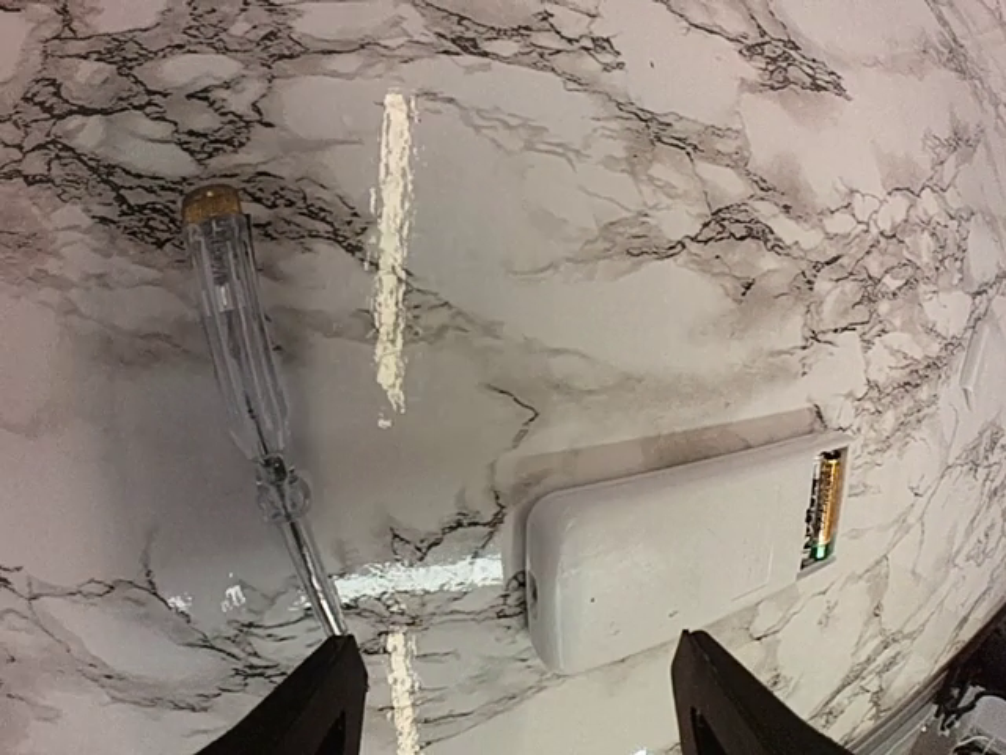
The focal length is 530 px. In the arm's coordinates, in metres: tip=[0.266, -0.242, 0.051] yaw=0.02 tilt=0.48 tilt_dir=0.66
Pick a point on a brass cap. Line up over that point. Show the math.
Brass cap: pixel (214, 200)
Spot straight below the gripper: (452, 568)
Gap right in the image ~ -0.052 m
Gap up in the image ~ 0.093 m
Image right, in the arm's axes = (cos(yaw), sin(yaw)) = (cos(0.02), sin(0.02)) = (1.000, 0.020)
Image up, in the arm's axes = (-sin(yaw), cos(yaw)) = (-0.020, 1.000)
Move = gap right * image right + gap up * image up = -0.052 * (1.000, 0.020) + 0.093 * (-0.020, 1.000) = (-0.054, 0.092) m
New position = tip + move = (0.266, -0.242) + (-0.054, 0.092) = (0.212, -0.150) m
Distance to move = sqrt((-0.054)**2 + 0.092**2) = 0.107 m
Lined up before the move (within 0.02 m)? 0.107 >= 0.02, so no
